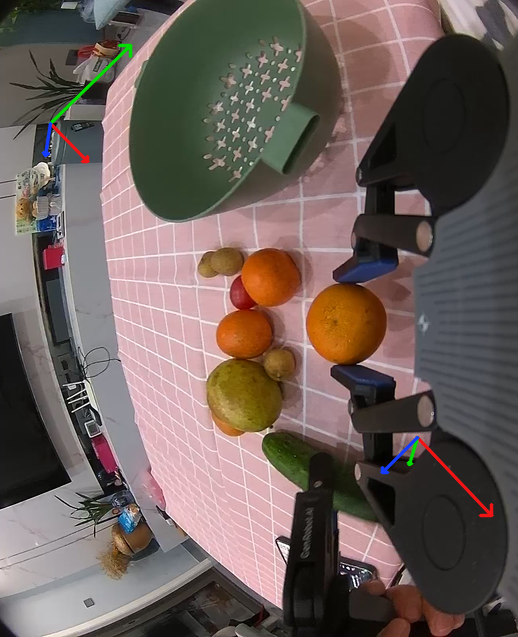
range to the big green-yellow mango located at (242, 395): 229 mm
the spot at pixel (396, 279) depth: 175 mm
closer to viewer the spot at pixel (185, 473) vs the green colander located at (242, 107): the green colander located at (242, 107)
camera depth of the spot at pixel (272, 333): 259 mm
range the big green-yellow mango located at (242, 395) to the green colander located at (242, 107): 251 mm
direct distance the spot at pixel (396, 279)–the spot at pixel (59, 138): 1545 mm
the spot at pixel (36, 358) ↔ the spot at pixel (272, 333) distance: 1833 mm
